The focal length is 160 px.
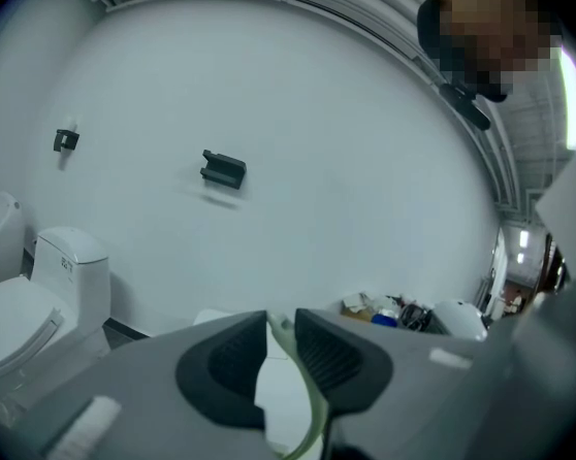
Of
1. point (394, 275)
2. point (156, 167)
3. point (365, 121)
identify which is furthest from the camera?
point (394, 275)

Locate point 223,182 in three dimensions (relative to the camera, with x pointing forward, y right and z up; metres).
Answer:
(0.601, -0.266, 0.202)

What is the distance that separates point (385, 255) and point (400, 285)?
0.941 ft

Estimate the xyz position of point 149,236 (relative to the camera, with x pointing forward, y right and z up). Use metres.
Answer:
(0.584, -0.660, -0.028)

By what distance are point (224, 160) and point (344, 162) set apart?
0.56m

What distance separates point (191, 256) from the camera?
63.9cm

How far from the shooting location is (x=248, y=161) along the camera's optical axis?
642 millimetres

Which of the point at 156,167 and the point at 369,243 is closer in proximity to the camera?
the point at 156,167

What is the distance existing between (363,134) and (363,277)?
79.1cm

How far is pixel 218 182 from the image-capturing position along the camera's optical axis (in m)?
0.62

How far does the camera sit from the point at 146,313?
60.3 centimetres

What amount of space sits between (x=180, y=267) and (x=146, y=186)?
0.43 meters

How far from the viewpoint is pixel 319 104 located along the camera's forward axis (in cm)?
66.7

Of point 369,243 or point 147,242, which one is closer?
point 147,242

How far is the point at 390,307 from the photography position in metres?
0.72

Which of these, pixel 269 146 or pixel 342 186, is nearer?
pixel 269 146

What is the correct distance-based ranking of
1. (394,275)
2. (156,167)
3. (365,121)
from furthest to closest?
(394,275), (365,121), (156,167)

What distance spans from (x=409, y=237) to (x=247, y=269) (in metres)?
0.98

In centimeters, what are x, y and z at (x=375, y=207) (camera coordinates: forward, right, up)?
(78.2, 46.9, 12.1)

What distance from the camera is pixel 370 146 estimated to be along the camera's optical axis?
2.430 ft

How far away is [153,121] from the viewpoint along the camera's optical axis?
0.52 m

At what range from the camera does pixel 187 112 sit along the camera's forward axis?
0.55m

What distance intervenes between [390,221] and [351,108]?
26.01 inches
